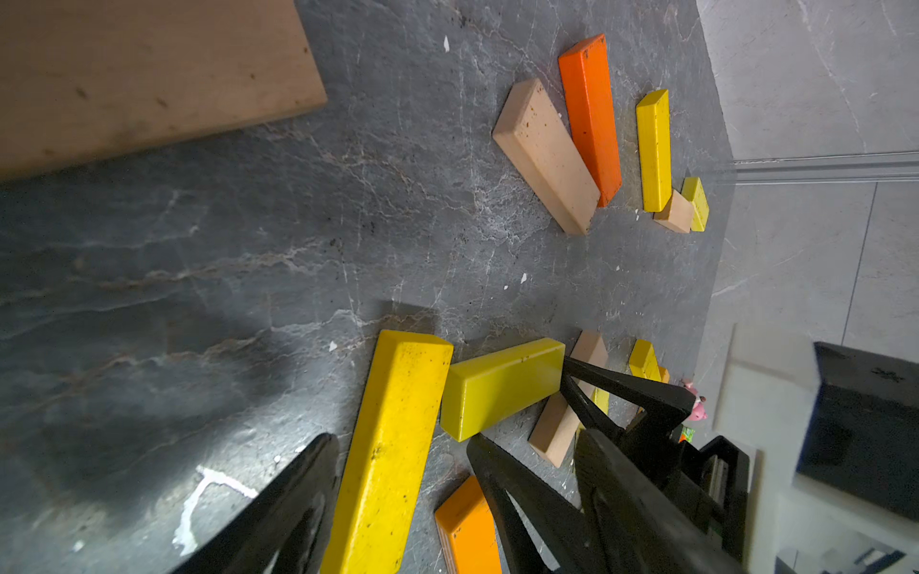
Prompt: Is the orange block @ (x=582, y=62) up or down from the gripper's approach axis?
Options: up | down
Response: up

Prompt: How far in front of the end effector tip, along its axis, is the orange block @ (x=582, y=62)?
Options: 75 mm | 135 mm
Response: 135 mm

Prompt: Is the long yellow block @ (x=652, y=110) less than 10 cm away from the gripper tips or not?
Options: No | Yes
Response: No

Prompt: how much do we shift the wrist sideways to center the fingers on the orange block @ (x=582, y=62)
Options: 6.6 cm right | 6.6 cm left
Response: 6.6 cm right

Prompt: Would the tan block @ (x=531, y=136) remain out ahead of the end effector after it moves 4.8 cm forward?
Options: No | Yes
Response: Yes

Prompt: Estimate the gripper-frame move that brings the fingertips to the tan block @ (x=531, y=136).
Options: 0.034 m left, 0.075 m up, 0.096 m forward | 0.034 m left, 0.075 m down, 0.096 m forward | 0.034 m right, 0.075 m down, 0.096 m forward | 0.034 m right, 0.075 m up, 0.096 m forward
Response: 0.034 m right, 0.075 m up, 0.096 m forward

